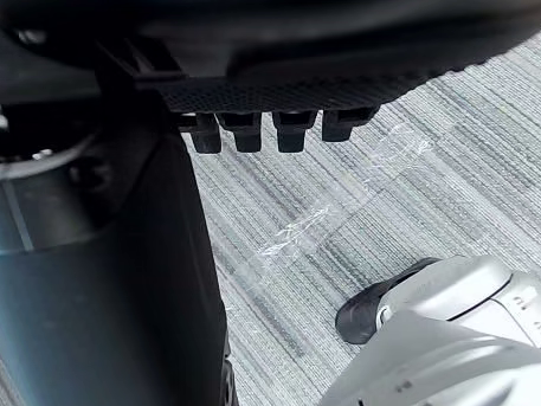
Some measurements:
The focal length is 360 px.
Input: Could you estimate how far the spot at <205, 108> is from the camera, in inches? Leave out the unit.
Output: 3
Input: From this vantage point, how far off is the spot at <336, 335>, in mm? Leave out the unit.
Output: 560
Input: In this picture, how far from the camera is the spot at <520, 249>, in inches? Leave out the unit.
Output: 20
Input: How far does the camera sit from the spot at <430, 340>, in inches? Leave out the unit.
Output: 7
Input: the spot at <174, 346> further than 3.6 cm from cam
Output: yes
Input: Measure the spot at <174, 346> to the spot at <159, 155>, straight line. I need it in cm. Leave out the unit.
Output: 3
